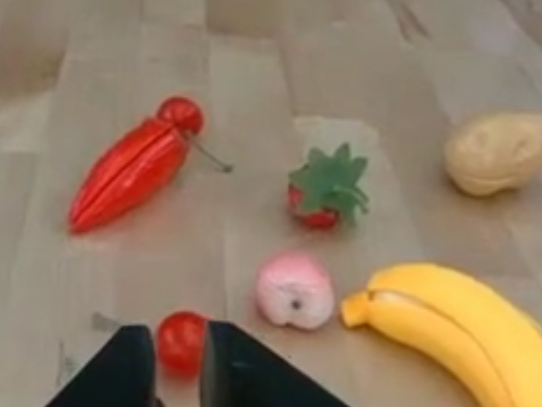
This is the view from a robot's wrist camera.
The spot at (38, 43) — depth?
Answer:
486 millimeters
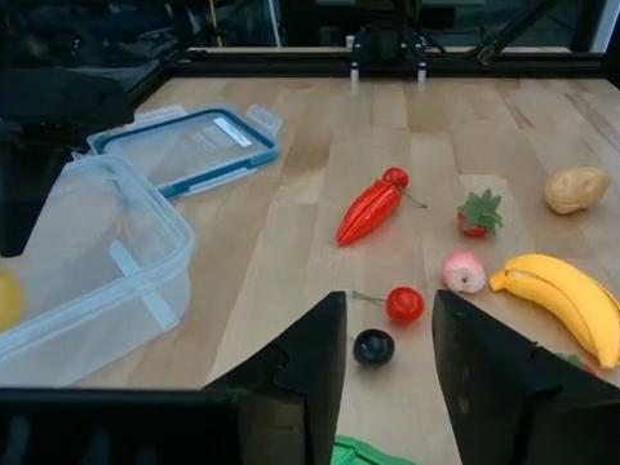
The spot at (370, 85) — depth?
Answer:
650 millimeters
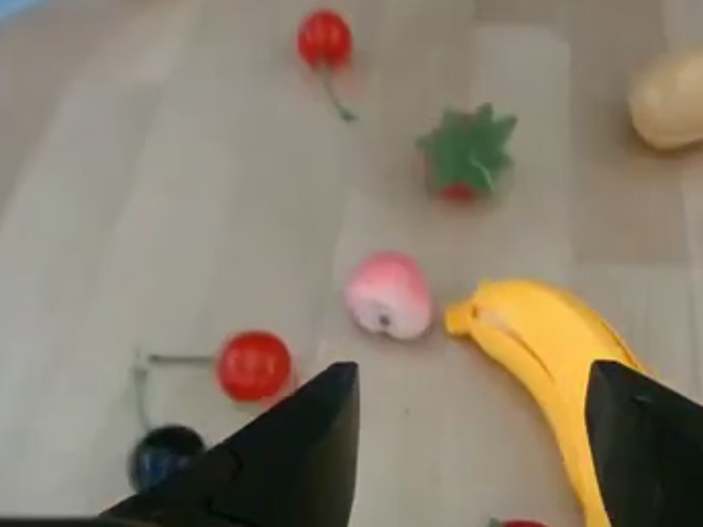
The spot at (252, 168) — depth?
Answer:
290 millimeters
